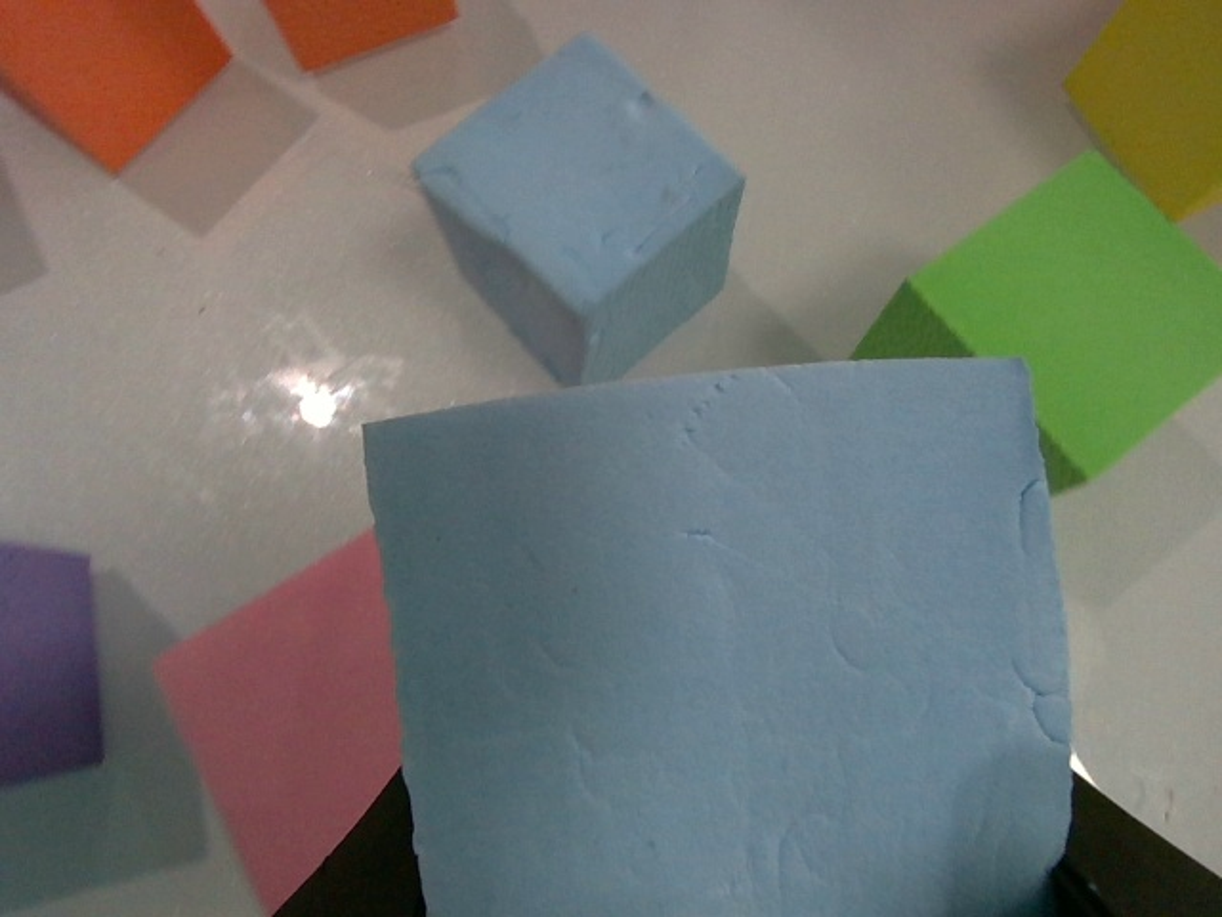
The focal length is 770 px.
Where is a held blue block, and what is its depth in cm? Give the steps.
Location: (728, 650)
Edges: (397, 674), (1064, 632)
Apparent size = sqrt((1064 - 397)^2 + (674 - 632)^2) = 668 px
Real size ≈ 5.7 cm
Distance from the camera = focal length * real size / apparent size = 770 * 5.7 / 668 = 6.6 cm
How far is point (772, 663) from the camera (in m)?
0.06
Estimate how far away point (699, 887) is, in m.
0.06
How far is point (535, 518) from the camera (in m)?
0.07
